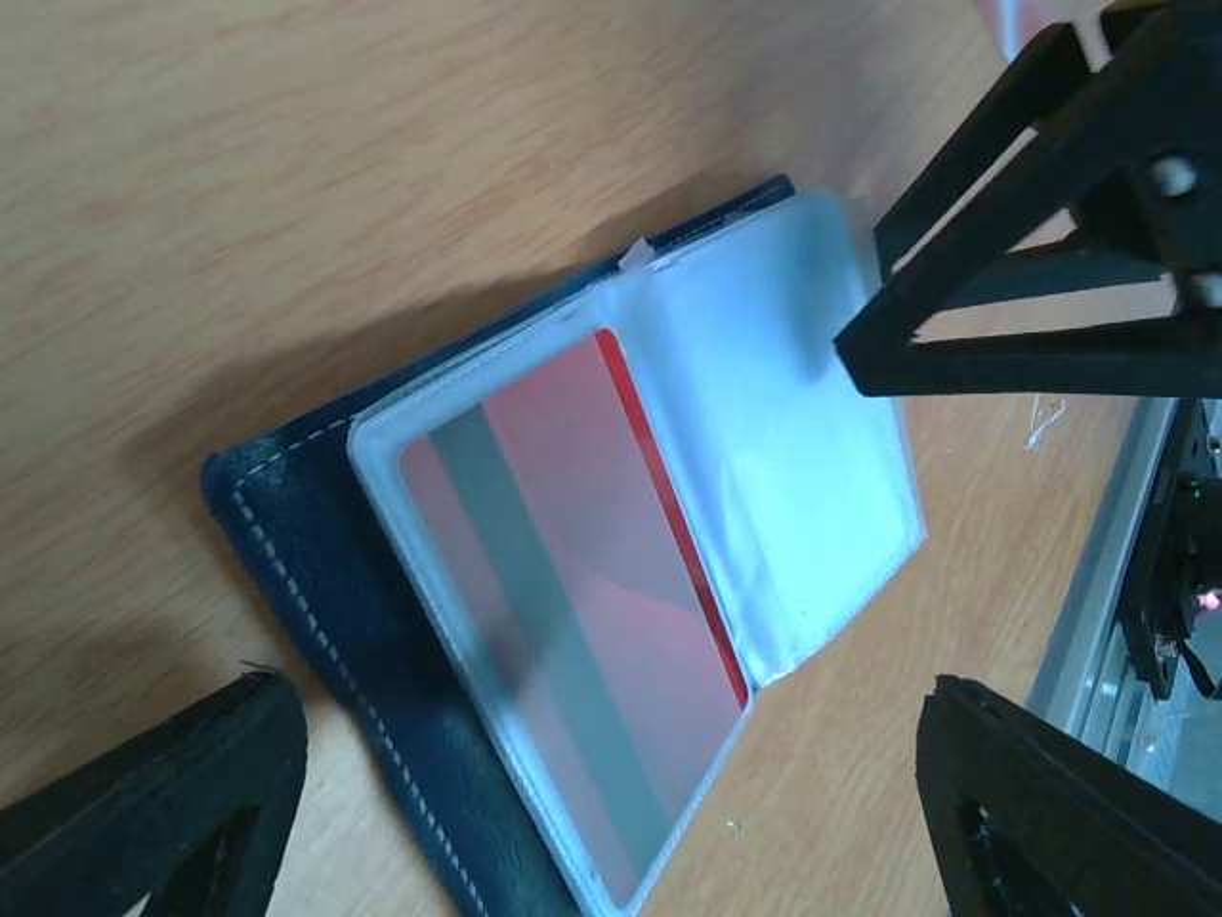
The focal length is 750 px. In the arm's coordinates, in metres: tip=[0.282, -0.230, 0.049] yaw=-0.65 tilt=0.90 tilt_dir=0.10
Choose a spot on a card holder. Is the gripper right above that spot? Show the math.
Card holder: at (281, 491)
Spot straight below the gripper: (502, 687)
Error right in the image ≈ -0.033 m
Error up in the image ≈ 0.028 m
Image right, in the arm's axes = (cos(yaw), sin(yaw)) = (cos(-0.65), sin(-0.65)) = (0.796, -0.605)
Image up, in the arm's axes = (-sin(yaw), cos(yaw)) = (0.605, 0.796)
Move = error right × image right + error up × image up = -0.033 × (0.796, -0.605) + 0.028 × (0.605, 0.796) = (-0.009, 0.042) m
New position = tip + move = (0.282, -0.230) + (-0.009, 0.042) = (0.273, -0.188) m
Distance to move = √((-0.009)² + 0.042²) = 0.043 m
Lined up (within 0.02 m)? 0.043 ≥ 0.02, so no
